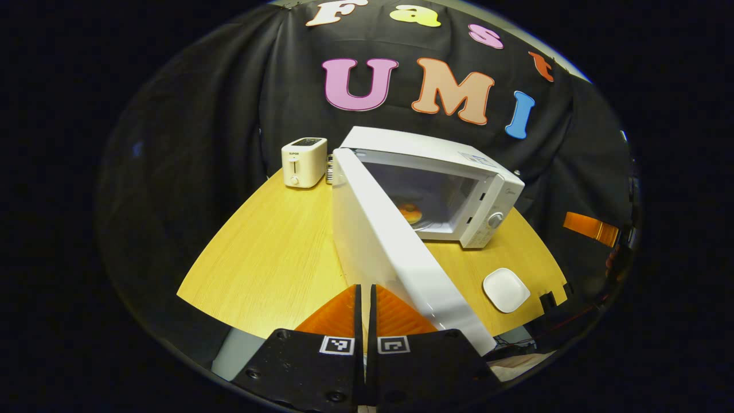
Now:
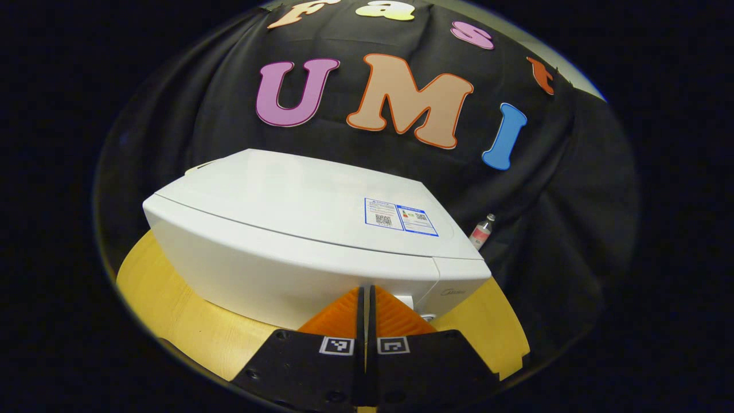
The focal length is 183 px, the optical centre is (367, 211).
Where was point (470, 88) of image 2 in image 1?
[492, 82]
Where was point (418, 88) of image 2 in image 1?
[458, 83]
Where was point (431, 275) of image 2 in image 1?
[502, 179]
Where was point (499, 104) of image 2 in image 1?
[513, 92]
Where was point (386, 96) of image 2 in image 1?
[437, 89]
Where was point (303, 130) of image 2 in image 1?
[374, 113]
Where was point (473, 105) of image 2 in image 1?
[495, 94]
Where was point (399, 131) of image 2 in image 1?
[448, 113]
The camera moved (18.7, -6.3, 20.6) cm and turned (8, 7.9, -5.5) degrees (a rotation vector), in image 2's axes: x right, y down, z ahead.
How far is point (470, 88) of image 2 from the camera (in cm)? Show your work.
In image 1: (492, 82)
Lens distortion: too large to triangulate
Depth ≈ 39.0 cm
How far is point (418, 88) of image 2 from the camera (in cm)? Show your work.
In image 1: (458, 83)
Lens distortion: too large to triangulate
Depth ≈ 41.3 cm
